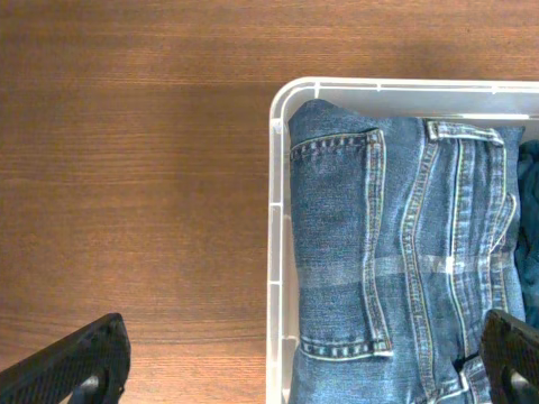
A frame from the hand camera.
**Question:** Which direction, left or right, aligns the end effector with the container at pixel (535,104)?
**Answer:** Should be right.

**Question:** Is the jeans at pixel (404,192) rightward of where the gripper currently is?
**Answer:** yep

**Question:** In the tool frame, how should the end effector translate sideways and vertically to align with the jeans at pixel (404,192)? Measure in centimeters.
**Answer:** It's 6.9 centimeters to the right and 3.6 centimeters down in the gripper's frame.

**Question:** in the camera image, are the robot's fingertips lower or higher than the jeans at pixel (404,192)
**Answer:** In the camera image, the robot's fingertips appear lower than the jeans at pixel (404,192).

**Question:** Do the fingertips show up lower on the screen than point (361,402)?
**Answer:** Nope.

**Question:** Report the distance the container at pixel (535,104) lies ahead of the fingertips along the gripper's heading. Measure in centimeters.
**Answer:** 20.8 centimeters or so.

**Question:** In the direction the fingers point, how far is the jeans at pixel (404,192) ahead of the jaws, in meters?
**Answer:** Close to 0.168 meters.

